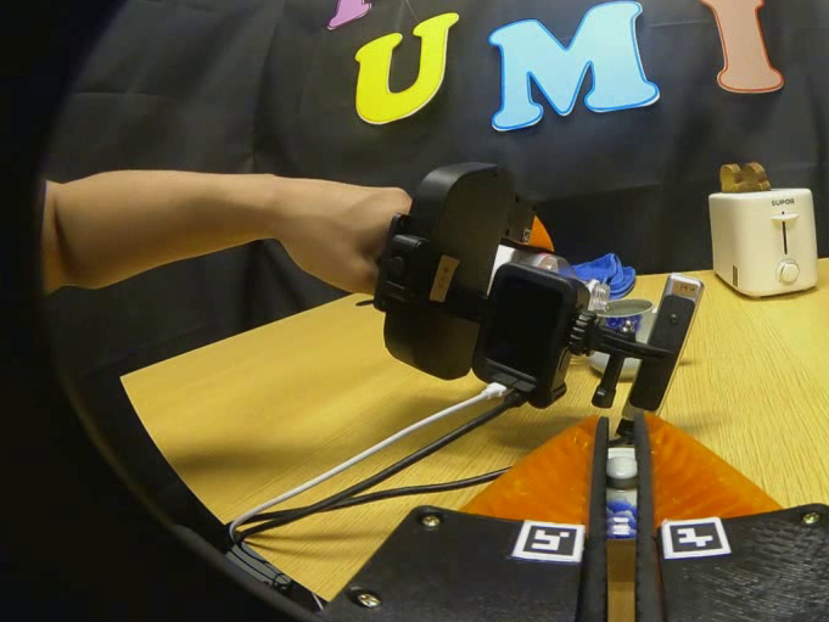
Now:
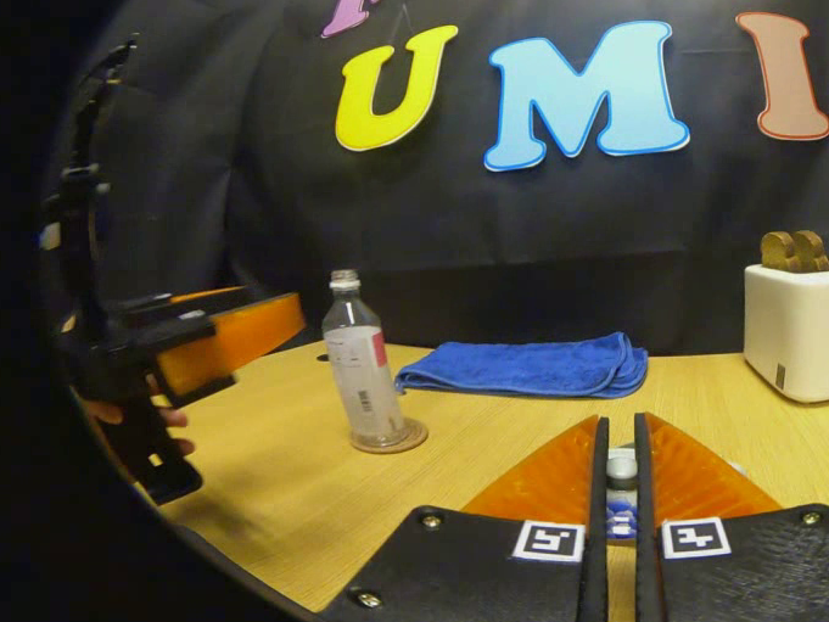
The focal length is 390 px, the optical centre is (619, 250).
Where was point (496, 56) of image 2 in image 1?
[494, 37]
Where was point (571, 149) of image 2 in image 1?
[564, 109]
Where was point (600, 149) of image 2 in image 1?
[587, 107]
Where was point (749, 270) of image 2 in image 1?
[711, 197]
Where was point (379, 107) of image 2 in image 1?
[395, 86]
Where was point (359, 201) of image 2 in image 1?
[385, 165]
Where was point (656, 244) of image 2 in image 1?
[637, 181]
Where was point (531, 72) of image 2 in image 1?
[525, 49]
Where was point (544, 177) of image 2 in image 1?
[543, 133]
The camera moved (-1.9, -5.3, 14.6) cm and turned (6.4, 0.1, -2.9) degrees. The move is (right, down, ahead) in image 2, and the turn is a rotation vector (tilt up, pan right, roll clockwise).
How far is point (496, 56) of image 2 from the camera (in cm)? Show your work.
Same point in image 1: (494, 37)
Lens distortion: too large to triangulate
Estimated depth ≈ 63.9 cm
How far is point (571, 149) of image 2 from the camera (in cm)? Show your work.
Same point in image 1: (564, 109)
Lens distortion: too large to triangulate
Estimated depth ≈ 61.3 cm
